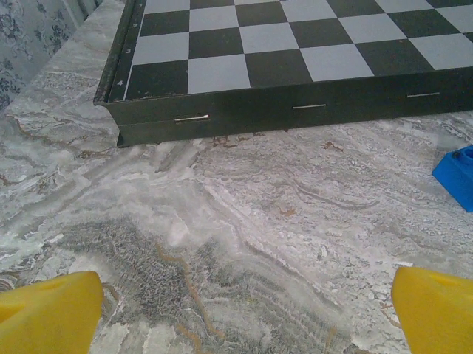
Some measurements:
gripper to the blue block: go left or go right? Use a full sentence.
To line up with the blue block, the gripper must shift right.
Hand frame: the blue block's up/down offset from the tool axis? Use a full sentence.
Relative to where the jaws point in the wrist view, the blue block is 2 mm up.
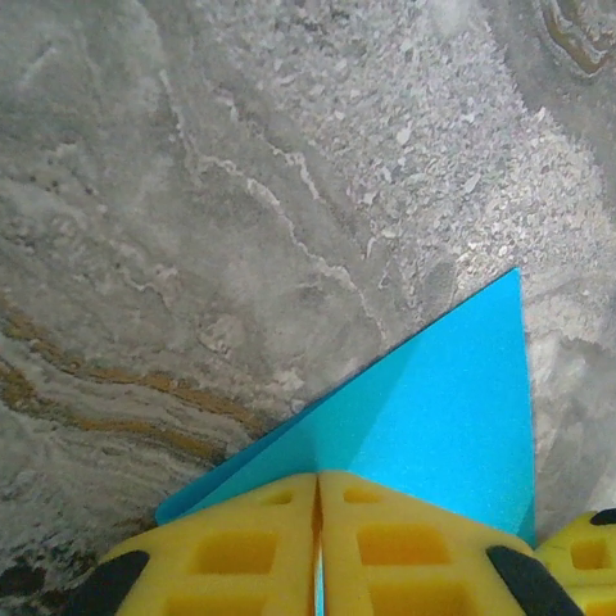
gripper to the thin cyan-blue paper sheet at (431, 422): go left or go right? Use a full sentence.
To line up with the thin cyan-blue paper sheet, the gripper must shift right.
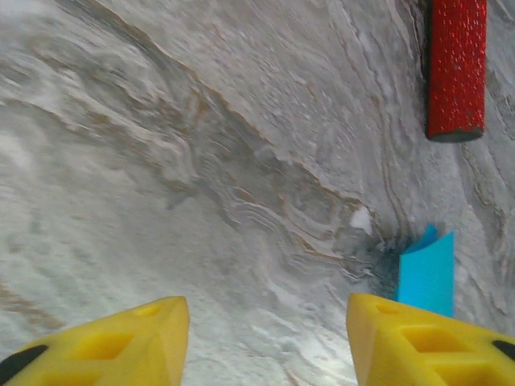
gripper to the red cylinder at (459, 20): go left or go right? Use a full sentence.
To line up with the red cylinder, the gripper must shift right.
